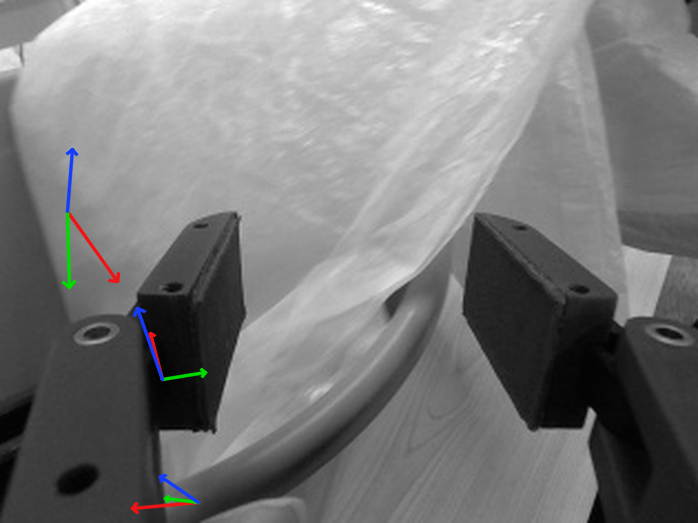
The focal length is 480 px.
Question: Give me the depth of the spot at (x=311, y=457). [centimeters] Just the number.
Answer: 10.5

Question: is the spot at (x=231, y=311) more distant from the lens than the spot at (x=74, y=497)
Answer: yes

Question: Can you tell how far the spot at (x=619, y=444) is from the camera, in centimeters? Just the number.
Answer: 7.3

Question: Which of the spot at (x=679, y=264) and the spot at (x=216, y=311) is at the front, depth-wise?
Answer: spot at (x=216, y=311)

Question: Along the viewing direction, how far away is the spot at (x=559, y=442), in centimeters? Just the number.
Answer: 30.7

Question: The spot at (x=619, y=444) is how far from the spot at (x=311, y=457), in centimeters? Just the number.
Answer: 6.1

